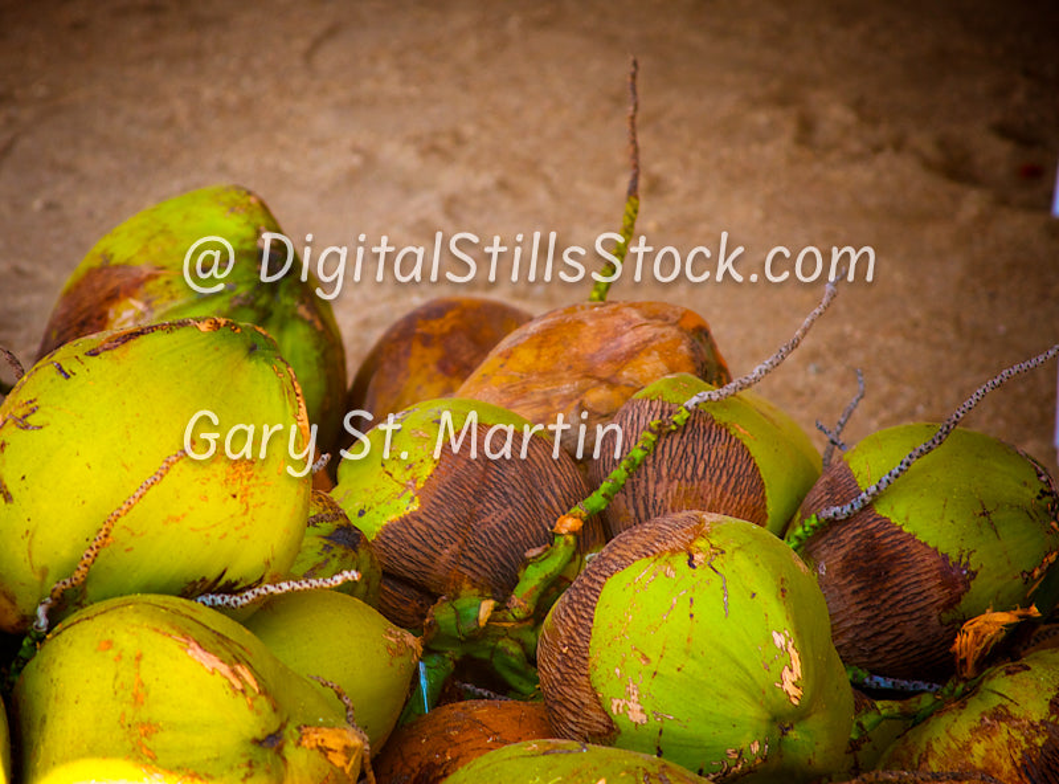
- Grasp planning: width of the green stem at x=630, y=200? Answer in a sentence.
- Measured across, the green stem at x=630, y=200 comes to 1.0cm.
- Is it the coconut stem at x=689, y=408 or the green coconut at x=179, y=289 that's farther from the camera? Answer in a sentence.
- Checking the coconut stem at x=689, y=408 against the green coconut at x=179, y=289, the farther from the camera turns out to be the green coconut.
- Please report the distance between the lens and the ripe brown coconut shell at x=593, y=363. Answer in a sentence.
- The image puts the ripe brown coconut shell at x=593, y=363 at a depth of 116.0cm.
